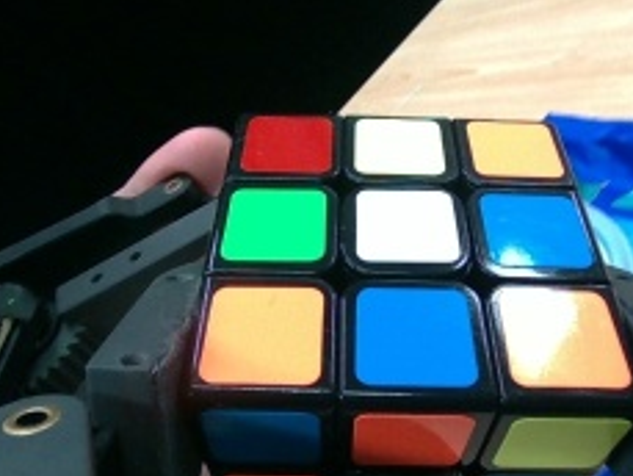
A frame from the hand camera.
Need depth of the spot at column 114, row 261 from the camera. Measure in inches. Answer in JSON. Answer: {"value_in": 5.6}
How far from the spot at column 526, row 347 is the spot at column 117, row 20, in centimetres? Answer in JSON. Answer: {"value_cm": 99.3}
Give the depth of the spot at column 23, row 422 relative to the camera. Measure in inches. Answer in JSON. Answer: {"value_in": 2.5}
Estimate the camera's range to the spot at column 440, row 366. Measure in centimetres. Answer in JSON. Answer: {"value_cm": 7.4}
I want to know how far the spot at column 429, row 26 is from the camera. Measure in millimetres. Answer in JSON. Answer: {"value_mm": 536}
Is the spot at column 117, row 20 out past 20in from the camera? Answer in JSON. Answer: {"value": true}
